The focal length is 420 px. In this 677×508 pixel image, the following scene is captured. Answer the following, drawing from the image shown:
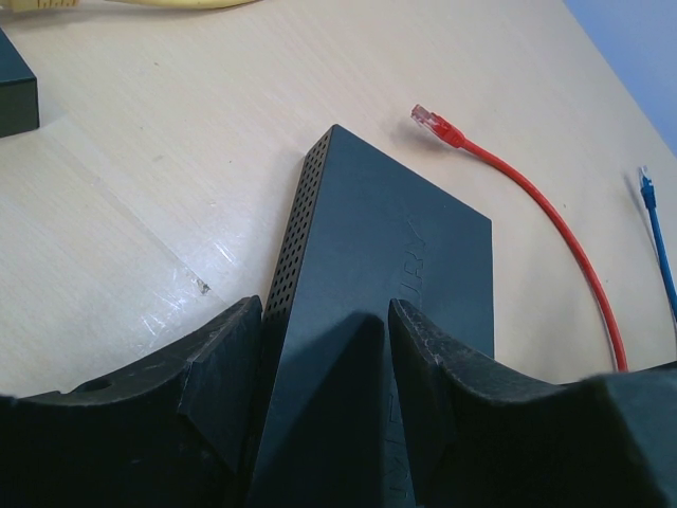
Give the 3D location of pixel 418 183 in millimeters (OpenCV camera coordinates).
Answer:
(35, -35, 190)

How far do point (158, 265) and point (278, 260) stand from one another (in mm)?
44

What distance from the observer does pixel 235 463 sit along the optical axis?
114 millimetres

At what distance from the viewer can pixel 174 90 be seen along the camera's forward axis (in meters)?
0.166

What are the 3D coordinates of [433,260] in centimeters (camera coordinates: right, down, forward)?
(4.0, 0.0, 17.9)

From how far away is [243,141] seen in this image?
0.580 ft

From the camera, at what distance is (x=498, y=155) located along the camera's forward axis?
0.295 metres

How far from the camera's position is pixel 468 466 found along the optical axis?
6.3cm

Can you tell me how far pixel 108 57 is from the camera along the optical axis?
155 millimetres

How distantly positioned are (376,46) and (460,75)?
3.22 inches

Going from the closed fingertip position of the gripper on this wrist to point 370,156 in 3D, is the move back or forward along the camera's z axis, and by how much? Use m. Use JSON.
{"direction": "forward", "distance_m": 0.031}

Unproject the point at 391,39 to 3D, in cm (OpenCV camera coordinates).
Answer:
(3.3, -14.4, 26.8)

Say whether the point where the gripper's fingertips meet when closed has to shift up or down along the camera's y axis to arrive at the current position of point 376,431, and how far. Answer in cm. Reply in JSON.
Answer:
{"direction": "down", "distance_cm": 4.1}

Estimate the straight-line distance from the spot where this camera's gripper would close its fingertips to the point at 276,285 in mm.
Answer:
20

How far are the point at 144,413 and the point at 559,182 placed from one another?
1.161 ft

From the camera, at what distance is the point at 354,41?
0.245 meters

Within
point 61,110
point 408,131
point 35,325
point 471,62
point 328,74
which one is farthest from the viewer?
point 471,62

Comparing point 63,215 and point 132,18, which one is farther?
point 132,18

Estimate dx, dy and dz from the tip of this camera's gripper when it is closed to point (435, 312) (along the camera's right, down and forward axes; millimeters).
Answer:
(44, 5, 20)

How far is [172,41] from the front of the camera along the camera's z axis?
0.173 metres

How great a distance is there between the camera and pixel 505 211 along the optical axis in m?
0.274

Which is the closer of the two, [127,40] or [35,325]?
[35,325]

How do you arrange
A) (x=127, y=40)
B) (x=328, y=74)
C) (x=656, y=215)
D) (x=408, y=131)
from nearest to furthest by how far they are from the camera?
(x=127, y=40) < (x=328, y=74) < (x=408, y=131) < (x=656, y=215)

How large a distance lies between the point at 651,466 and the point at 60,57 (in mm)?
189

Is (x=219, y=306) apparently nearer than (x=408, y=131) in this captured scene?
Yes

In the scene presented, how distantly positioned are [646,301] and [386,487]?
0.335 meters

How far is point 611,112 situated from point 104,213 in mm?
544
